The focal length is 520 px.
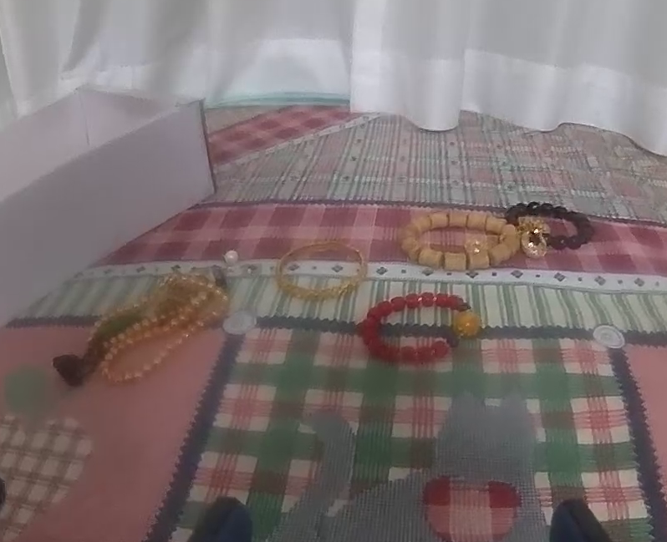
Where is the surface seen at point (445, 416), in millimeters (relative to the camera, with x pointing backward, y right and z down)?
(-267, 60, 79)

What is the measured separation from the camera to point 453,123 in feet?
1.971

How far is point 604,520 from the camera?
0.660 ft

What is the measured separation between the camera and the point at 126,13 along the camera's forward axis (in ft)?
2.188

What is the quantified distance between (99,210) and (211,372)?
0.682 ft

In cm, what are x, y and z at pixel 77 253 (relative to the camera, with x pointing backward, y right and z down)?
(-41.5, -22.6, -2.4)

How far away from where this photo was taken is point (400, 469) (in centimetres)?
24.2

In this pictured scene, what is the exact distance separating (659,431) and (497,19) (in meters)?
0.525

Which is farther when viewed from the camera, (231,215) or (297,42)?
(297,42)

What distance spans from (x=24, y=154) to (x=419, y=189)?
0.523 metres

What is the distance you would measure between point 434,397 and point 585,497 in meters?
0.101

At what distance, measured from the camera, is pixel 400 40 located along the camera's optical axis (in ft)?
1.965

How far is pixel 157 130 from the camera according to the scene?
433mm

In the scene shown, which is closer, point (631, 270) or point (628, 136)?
point (631, 270)

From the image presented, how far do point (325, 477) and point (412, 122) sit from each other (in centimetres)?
49.4

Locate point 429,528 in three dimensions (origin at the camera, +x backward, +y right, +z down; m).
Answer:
(-0.212, 0.043, 0.118)

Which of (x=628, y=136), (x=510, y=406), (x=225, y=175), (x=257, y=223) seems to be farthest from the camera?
(x=628, y=136)

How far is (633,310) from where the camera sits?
1.068 feet

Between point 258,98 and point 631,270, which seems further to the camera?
point 258,98

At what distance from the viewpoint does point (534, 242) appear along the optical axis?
39.4cm

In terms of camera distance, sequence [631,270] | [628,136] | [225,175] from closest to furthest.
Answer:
[631,270], [225,175], [628,136]

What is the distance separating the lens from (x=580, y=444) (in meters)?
0.240

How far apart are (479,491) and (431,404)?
0.060m
